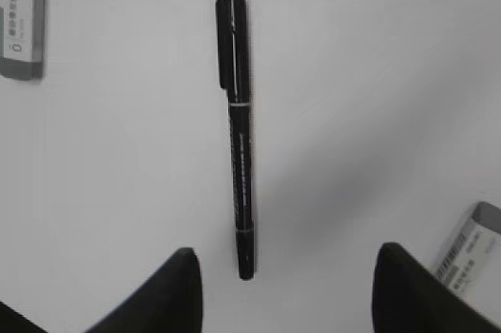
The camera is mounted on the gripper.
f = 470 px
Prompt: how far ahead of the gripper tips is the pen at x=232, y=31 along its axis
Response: About 11.0 cm.

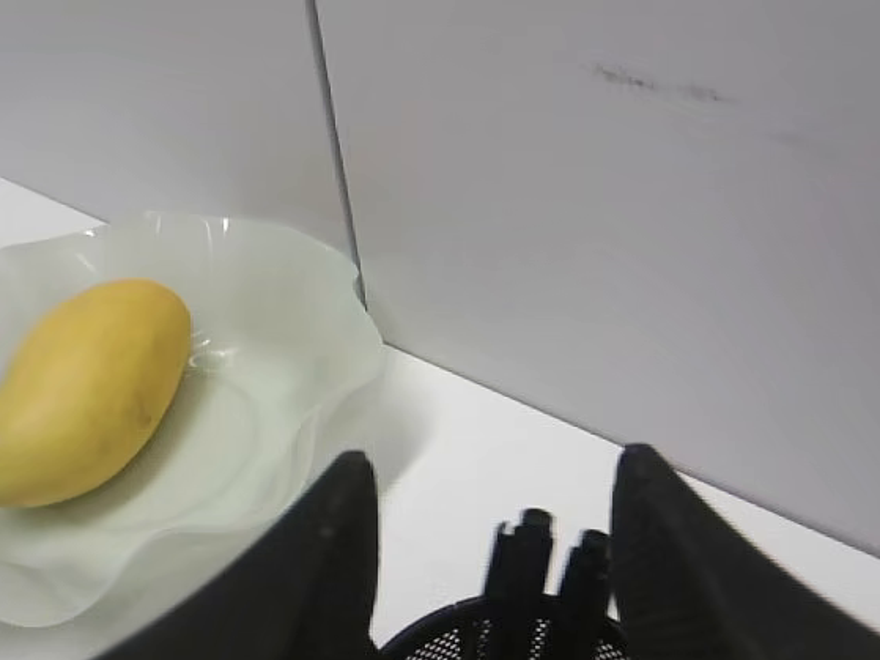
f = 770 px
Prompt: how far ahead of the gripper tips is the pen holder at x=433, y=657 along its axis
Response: About 2.9 cm.

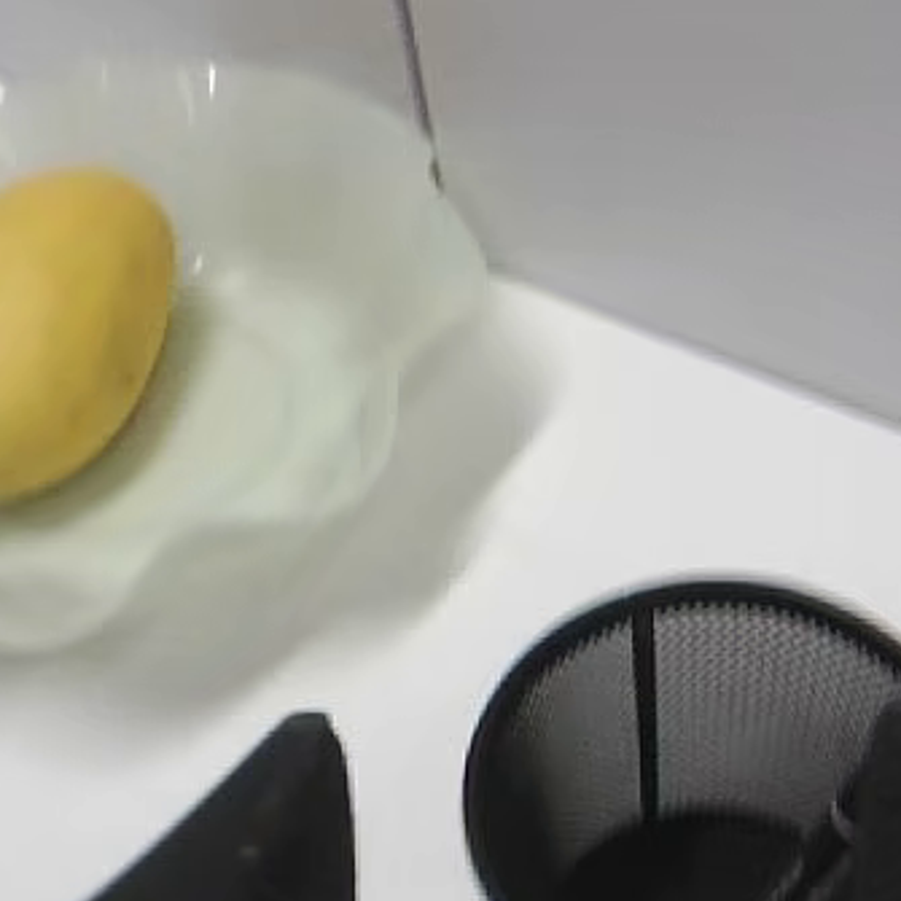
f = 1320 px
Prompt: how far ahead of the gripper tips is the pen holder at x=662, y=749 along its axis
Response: About 13.2 cm.

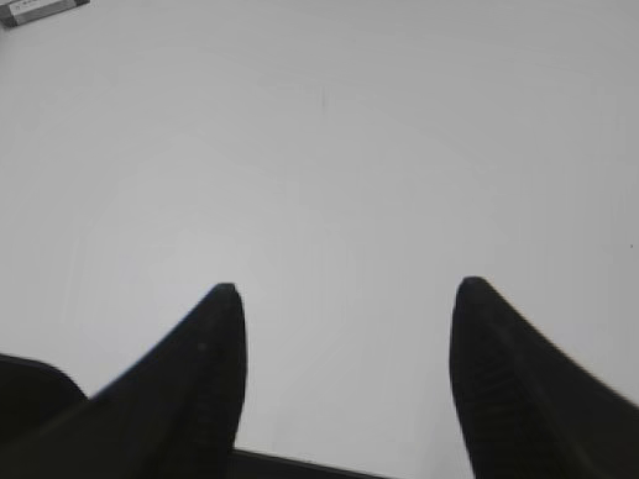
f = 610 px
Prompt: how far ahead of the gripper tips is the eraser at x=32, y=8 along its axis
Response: About 36.7 cm.

